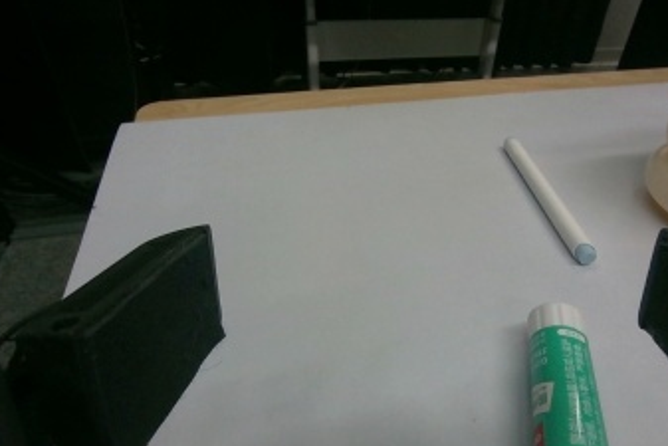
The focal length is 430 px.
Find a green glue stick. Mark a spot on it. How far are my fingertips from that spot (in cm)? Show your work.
Where the fingertips would meet: pixel (427, 251), depth ≈ 11.2 cm
Green glue stick: pixel (567, 437), depth ≈ 14.5 cm
Ahead = object depth − fingertip depth = 14.5 − 11.2 = 3.3 cm
Right of the fingertips ≈ 5.1 cm
Down from the fingertips ≈ 6.5 cm
Distance = √(ahead² + right² + down²) = √(3.3² + 5.1² + 6.5²) = 8.9 cm
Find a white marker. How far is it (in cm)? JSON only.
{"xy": [559, 215], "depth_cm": 27.5}
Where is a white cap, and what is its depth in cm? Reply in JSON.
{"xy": [554, 314], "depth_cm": 19.0}
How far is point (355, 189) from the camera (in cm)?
30.3
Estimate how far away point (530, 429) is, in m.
0.172
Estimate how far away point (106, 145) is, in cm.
129.0
